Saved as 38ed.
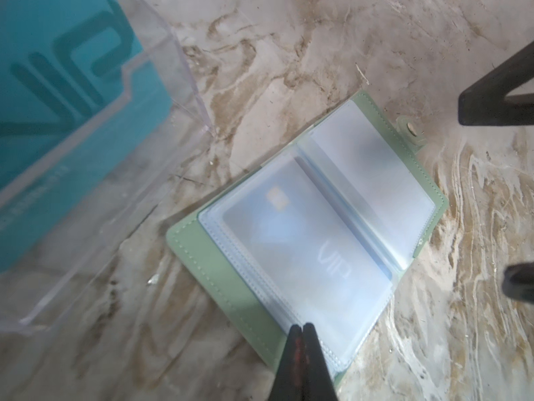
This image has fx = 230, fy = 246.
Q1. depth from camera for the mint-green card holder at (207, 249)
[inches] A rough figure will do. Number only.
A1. 4

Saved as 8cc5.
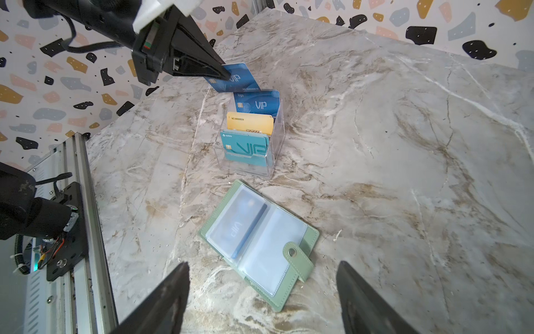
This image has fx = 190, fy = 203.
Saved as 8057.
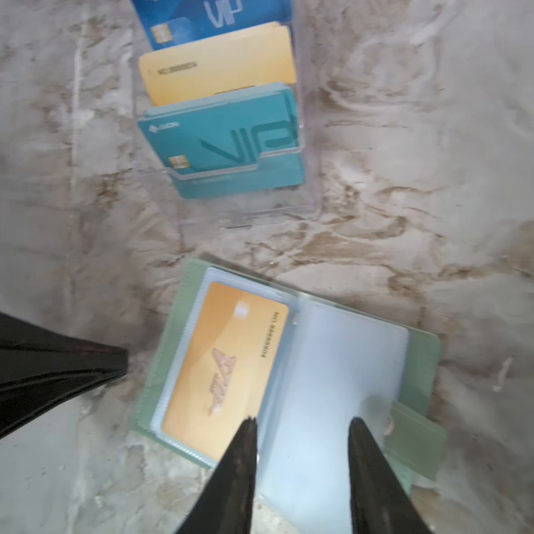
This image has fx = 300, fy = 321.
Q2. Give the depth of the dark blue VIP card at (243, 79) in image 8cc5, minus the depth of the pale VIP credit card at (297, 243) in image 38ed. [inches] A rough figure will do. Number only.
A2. 6

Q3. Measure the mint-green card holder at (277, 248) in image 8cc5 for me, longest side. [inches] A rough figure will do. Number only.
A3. 7

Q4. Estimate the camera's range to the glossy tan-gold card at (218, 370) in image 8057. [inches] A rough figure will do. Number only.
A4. 7

